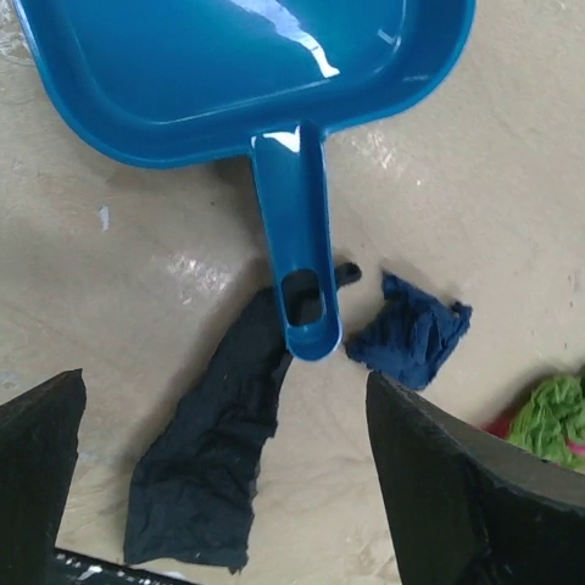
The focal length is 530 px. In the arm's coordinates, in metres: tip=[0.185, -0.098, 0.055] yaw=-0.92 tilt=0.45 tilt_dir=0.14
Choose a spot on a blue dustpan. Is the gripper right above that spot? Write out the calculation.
Blue dustpan: at (189, 82)
Going straight down, the gripper lands at: (199, 308)
Gap right in the image ≈ -0.001 m
Gap up in the image ≈ 0.076 m
Image right, in the arm's axes = (cos(yaw), sin(yaw)) = (cos(-0.92), sin(-0.92)) = (0.606, -0.796)
Image up, in the arm's axes = (-sin(yaw), cos(yaw)) = (0.796, 0.606)
Move = gap right × image right + gap up × image up = -0.001 × (0.606, -0.796) + 0.076 × (0.796, 0.606) = (0.060, 0.047) m
Goal = tip + move = (0.185, -0.098) + (0.060, 0.047) = (0.245, -0.051) m
Length of the move = √(0.060² + 0.047²) = 0.076 m
Lined up (within 0.02 m)? 0.076 ≥ 0.02, so no
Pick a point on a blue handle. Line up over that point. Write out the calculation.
Blue handle: at (285, 152)
Going straight down, the gripper lands at: (199, 308)
Gap right in the image ≈ 0.022 m
Gap up in the image ≈ 0.059 m
Image right, in the arm's axes = (cos(yaw), sin(yaw)) = (cos(-0.92), sin(-0.92)) = (0.606, -0.796)
Image up, in the arm's axes = (-sin(yaw), cos(yaw)) = (0.796, 0.606)
Move = gap right × image right + gap up × image up = 0.022 × (0.606, -0.796) + 0.059 × (0.796, 0.606) = (0.060, 0.018) m
Goal = tip + move = (0.185, -0.098) + (0.060, 0.018) = (0.245, -0.080) m
Length of the move = √(0.060² + 0.018²) = 0.063 m
Lined up before moving (within 0.02 m)? 0.063 ≥ 0.02, so no
